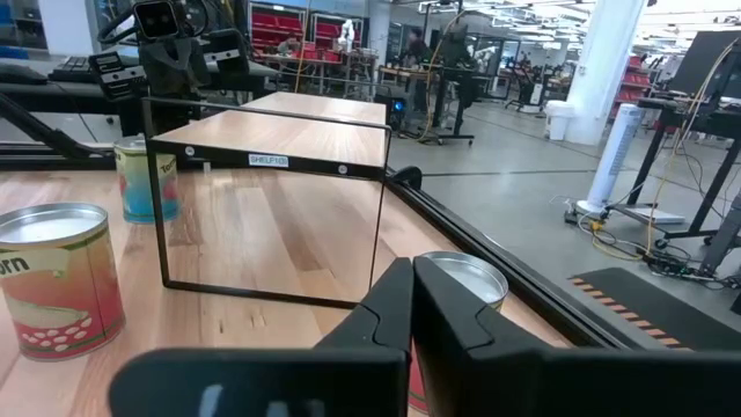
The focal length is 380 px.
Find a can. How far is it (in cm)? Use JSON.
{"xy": [58, 264], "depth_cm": 25.7}
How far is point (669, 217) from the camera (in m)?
3.161
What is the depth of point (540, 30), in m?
4.894
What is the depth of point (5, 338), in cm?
28.9
